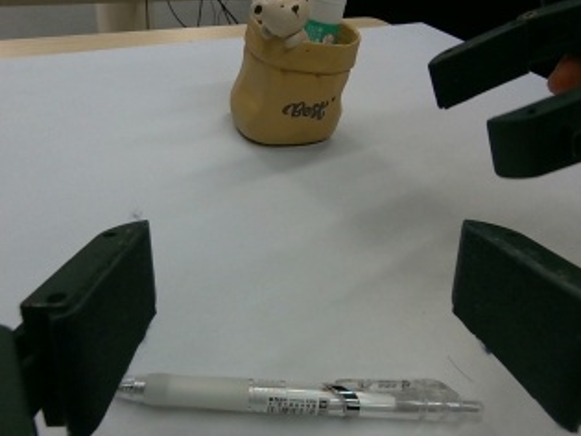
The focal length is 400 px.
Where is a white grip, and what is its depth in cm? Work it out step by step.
Position in the image: (190, 392)
Opposite edges: (145, 388), (248, 395)
Apparent size = √((248 - 145)² + (395 - 388)²) = 103 px
Real size ≈ 3.9 cm
Distance = focal length × real size / apparent size = 400 × 3.9 / 103 = 15.1 cm
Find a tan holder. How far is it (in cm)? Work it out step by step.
Position in the image: (290, 82)
Opposite edges: (240, 68), (339, 92)
Apparent size = √((339 - 240)² + (92 - 68)²) = 102 px
Real size ≈ 7.0 cm
Distance = focal length × real size / apparent size = 400 × 7.0 / 102 = 27.5 cm
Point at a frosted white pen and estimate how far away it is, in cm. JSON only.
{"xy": [421, 399], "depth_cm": 16.0}
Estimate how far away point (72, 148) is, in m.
0.259
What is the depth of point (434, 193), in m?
0.285
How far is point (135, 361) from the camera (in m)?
0.161
